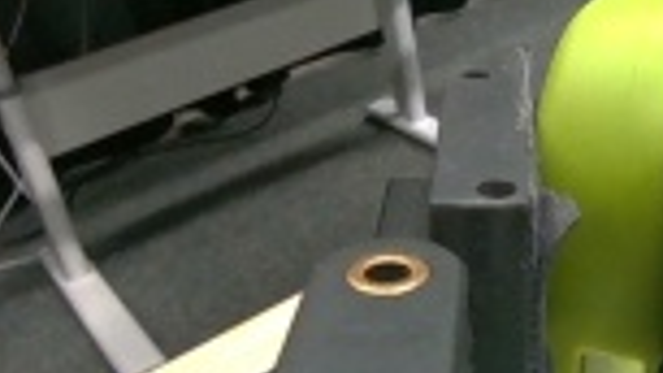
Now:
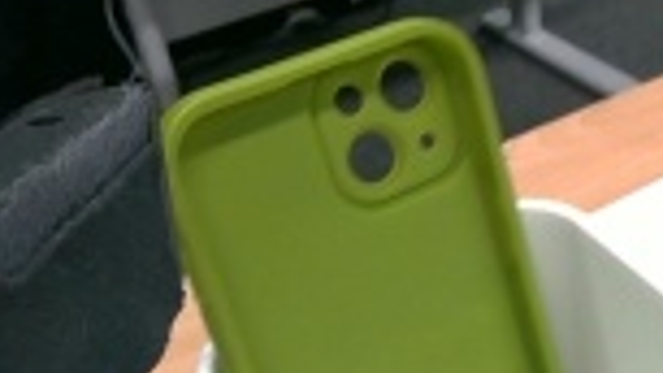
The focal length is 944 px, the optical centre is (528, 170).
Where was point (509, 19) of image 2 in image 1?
[394, 106]
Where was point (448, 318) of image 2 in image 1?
out of view
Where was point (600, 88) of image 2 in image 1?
hidden
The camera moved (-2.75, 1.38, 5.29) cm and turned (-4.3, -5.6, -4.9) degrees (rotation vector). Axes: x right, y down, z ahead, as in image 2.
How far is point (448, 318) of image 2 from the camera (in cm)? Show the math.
Match in image 1: out of view, so can't triangulate
Depth ≈ 23.0 cm
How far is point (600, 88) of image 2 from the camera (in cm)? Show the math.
Match in image 1: hidden, so can't triangulate
Depth ≈ 177.4 cm
